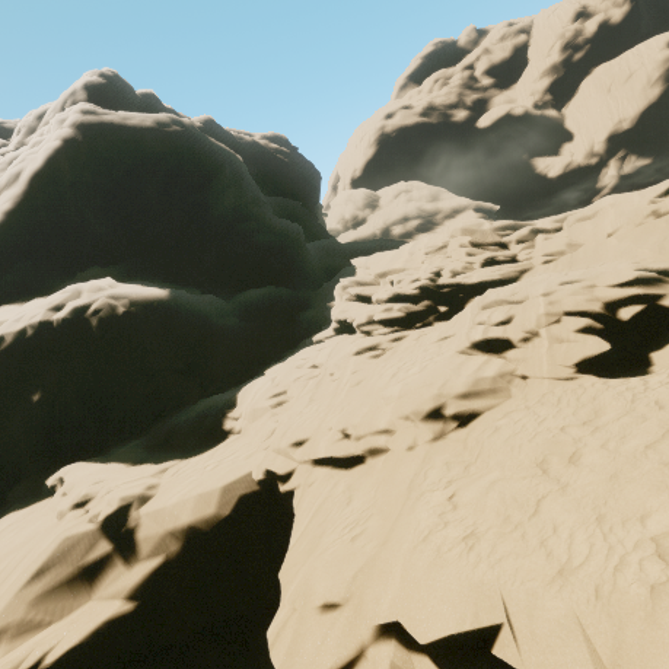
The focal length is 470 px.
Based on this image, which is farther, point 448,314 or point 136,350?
point 136,350

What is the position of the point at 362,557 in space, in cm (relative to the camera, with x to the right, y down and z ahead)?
(42, 324, 692)

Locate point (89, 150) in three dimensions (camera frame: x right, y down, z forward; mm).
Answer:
(-16937, -12809, 32500)

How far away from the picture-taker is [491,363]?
11577 mm

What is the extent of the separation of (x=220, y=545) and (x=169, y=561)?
4.04ft

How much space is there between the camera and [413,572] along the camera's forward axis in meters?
5.85

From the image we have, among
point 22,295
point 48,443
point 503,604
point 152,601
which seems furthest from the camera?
point 22,295

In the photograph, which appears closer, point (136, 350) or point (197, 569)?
point (197, 569)

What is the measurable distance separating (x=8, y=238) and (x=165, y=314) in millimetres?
13882

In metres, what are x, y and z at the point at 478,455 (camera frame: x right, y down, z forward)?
(2.62, 2.17, 8.43)

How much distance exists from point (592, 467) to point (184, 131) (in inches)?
1488

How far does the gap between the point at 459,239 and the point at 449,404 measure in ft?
35.2

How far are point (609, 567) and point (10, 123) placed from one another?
64.3 meters

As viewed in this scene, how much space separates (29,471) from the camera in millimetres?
17410

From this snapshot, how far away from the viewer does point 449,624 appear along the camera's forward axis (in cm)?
478

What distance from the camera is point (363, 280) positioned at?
67.5ft

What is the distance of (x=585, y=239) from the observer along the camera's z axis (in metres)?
15.9

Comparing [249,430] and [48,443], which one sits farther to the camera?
[48,443]

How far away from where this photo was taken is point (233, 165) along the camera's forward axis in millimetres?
39808

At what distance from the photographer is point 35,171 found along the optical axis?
98.8ft

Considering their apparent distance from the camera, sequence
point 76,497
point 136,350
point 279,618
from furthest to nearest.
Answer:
point 136,350, point 76,497, point 279,618

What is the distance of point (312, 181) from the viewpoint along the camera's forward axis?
201ft

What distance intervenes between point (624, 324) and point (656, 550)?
7.58m
